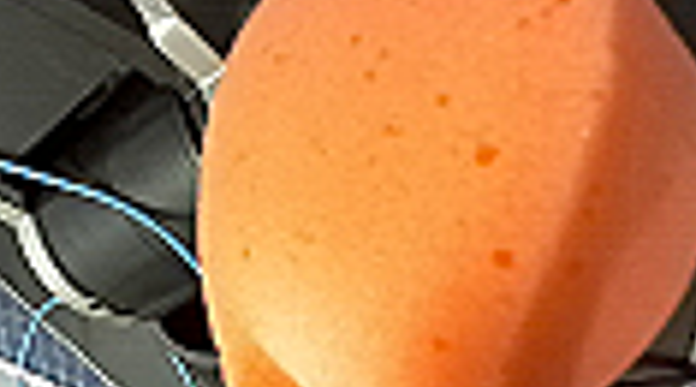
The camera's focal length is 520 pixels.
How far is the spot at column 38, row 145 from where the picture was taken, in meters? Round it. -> It's about 0.24 m away.
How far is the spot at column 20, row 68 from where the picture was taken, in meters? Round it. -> It's about 0.20 m away.
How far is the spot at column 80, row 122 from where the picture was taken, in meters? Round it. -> It's about 0.25 m away.
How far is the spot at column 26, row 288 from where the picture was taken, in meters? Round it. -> It's about 0.43 m away.
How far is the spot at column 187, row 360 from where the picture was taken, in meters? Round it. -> It's about 0.35 m away.
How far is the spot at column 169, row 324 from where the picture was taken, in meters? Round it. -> It's about 0.34 m away.
